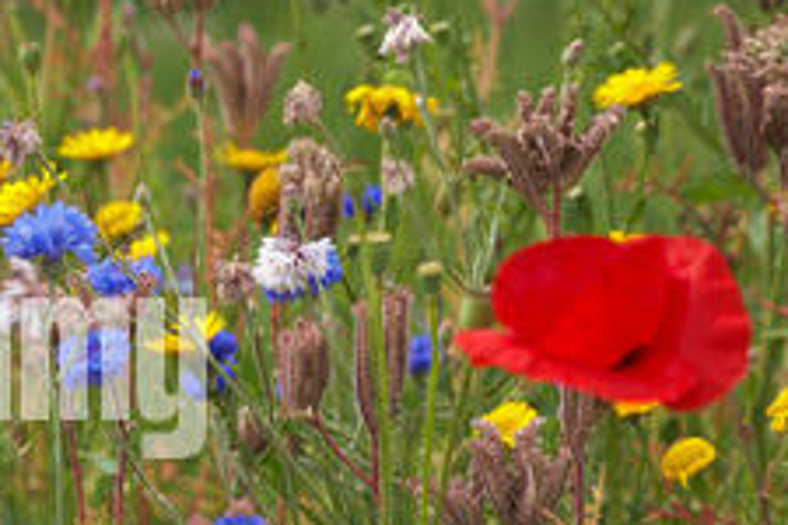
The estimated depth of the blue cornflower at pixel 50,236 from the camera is 993 mm.
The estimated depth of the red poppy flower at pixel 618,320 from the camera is 815 mm.
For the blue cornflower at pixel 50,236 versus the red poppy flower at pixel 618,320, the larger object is the red poppy flower.
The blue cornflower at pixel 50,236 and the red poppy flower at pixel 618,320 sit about 233 mm from each other.
